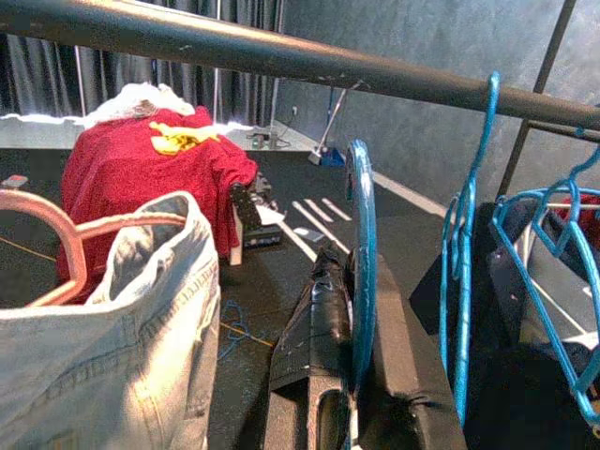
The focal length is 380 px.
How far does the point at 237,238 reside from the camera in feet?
3.943

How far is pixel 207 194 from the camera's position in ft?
3.824

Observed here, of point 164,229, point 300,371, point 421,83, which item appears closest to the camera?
point 300,371

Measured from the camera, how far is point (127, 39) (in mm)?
155

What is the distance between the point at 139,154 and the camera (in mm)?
1162

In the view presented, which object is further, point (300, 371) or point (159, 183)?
point (159, 183)

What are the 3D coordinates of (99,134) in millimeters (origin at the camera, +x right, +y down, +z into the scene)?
(-684, -305, 1290)

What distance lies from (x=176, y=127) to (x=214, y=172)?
0.261 meters

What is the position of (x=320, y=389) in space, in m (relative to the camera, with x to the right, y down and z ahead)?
(0.003, 0.026, 0.061)

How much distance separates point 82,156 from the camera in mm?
1290

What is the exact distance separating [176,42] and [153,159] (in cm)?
108.4

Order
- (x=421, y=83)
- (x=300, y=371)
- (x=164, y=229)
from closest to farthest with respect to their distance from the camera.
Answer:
(x=300, y=371)
(x=421, y=83)
(x=164, y=229)

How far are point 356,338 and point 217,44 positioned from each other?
0.152 metres

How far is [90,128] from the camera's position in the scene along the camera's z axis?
1365mm

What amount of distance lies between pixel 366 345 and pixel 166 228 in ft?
0.927

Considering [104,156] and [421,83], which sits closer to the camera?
[421,83]

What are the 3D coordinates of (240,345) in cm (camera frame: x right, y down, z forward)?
(-17.4, 34.6, 108.7)

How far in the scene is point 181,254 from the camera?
277 millimetres

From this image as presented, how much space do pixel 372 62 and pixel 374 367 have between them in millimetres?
185

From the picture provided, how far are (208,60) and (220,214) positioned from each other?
102.0 cm

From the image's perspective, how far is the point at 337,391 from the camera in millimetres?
62

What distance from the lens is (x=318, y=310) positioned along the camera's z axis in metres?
0.076

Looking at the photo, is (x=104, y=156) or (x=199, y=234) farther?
(x=104, y=156)
